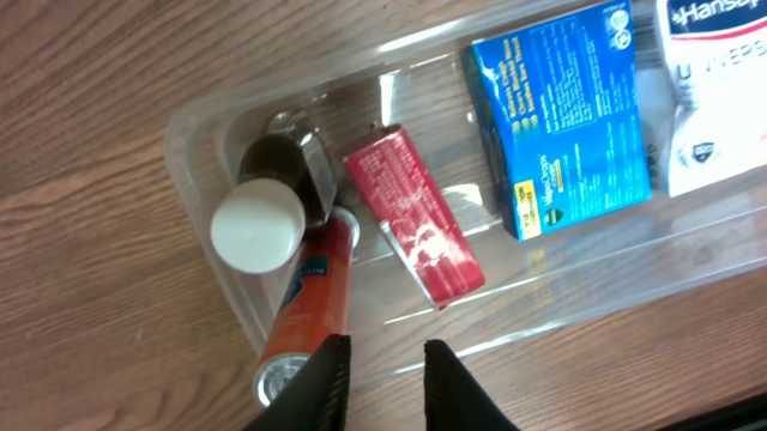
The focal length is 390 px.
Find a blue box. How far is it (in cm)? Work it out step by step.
Location: (549, 72)
Opposite edges: (544, 23), (593, 217)
Size in the image = √((593 - 544)² + (217 - 23)²) = 200 px
Real size ≈ 11.0 cm
Distance from the camera = focal length × real size / size in the image = 390 × 11.0 / 200 = 21.4 cm
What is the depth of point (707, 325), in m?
0.301
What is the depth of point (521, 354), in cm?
29.7
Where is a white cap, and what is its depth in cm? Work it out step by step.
Location: (259, 219)
Opposite edges: (231, 266), (286, 184)
Size in the image = √((286 - 231)² + (266 - 184)²) = 99 px
Real size ≈ 3.3 cm
Distance from the camera = focal length × real size / size in the image = 390 × 3.3 / 99 = 13.0 cm
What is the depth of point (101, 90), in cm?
21.7
